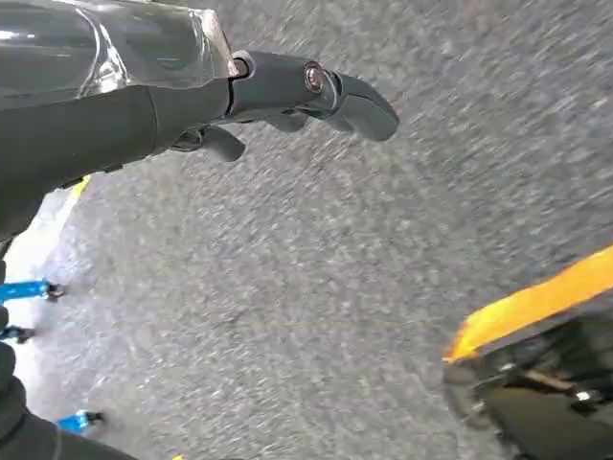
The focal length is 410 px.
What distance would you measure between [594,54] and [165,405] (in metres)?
0.65

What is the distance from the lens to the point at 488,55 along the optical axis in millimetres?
396

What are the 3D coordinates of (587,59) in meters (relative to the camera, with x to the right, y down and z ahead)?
(0.244, -0.148, 0.361)

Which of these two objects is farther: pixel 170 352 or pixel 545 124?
pixel 170 352

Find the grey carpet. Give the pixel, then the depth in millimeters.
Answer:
(360,278), 454 millimeters

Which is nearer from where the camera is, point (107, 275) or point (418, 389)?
point (418, 389)

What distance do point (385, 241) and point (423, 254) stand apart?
0.04 metres

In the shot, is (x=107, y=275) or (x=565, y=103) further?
(x=107, y=275)

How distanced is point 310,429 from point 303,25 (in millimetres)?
477

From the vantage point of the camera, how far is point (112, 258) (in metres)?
0.64

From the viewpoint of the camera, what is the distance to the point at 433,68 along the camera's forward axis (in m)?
0.42

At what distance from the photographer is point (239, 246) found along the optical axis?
52.6 centimetres

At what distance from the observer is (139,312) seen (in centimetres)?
60.8

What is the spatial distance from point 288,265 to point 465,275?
198 mm

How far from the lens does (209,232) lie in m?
0.55

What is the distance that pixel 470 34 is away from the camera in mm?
403

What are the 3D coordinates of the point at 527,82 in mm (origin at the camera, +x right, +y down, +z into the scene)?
(203, -135, 381)

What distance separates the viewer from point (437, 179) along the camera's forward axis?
418 mm
